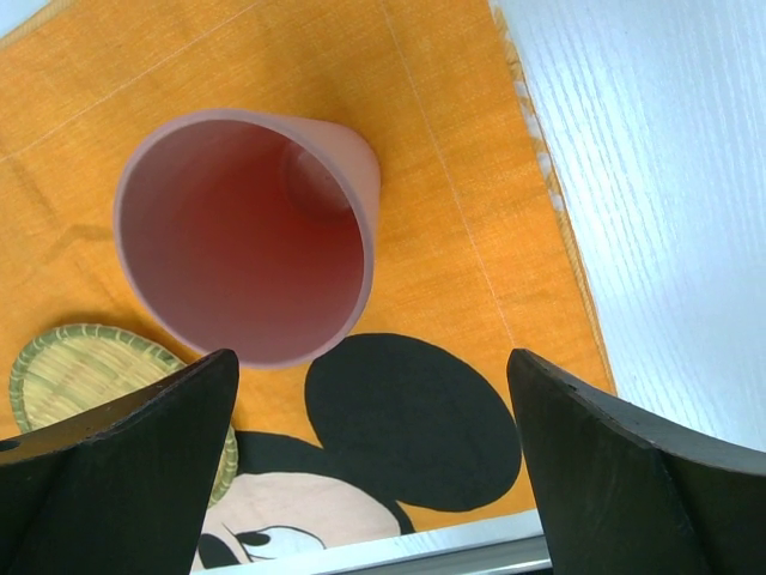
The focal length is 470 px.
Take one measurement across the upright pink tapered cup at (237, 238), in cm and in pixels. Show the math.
Actual span ≈ 8.6 cm
Opposite edges: (114, 229), (374, 248)
Span in pixels = √((374 − 114)² + (248 − 229)²) = 261 px
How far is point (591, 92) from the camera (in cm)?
23.1
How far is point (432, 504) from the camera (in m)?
0.354
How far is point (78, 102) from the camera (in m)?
0.270
